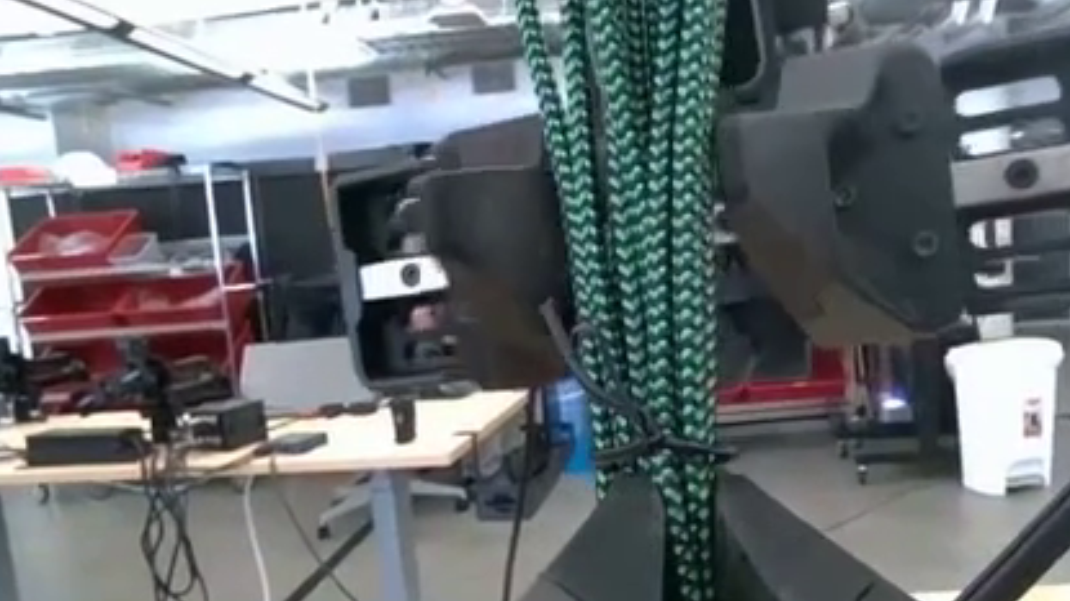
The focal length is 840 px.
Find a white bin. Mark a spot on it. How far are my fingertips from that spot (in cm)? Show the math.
Where the fingertips would meet: at (690, 519), depth ~ 11.0 cm
White bin: at (1004, 370), depth ~ 345.4 cm
Forward = object depth - fingertip depth = 345.4 - 11.0 = 334.4 cm
Right of the fingertips ~ 161.5 cm
Down from the fingertips ~ -3.3 cm
Total distance = sqrt(forward**2 + right**2 + down**2) = sqrt(334.4**2 + 161.5**2 + (-3.3)**2) = 371.4 cm
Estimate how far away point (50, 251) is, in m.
4.410
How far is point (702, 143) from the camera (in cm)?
10.5
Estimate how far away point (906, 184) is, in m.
0.164
